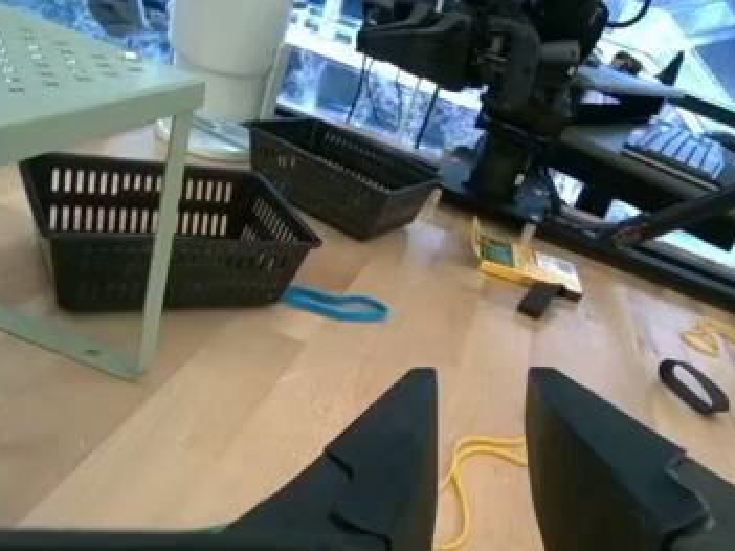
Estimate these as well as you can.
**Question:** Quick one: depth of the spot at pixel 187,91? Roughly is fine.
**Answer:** approximately 28 cm

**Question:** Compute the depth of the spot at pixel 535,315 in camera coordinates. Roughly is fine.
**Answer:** approximately 55 cm

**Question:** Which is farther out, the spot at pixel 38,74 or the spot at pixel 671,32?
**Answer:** the spot at pixel 671,32

